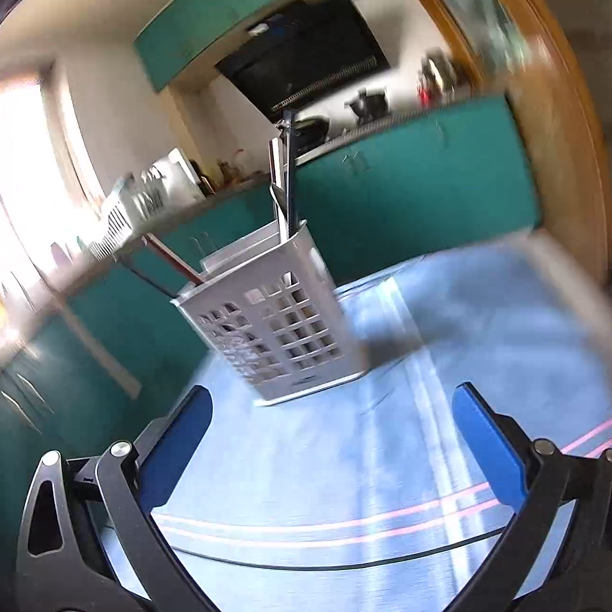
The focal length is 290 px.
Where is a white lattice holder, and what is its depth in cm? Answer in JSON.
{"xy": [267, 310], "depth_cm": 25.7}
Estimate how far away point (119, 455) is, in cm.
5.7
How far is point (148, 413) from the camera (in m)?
0.595
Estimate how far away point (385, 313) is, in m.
0.362
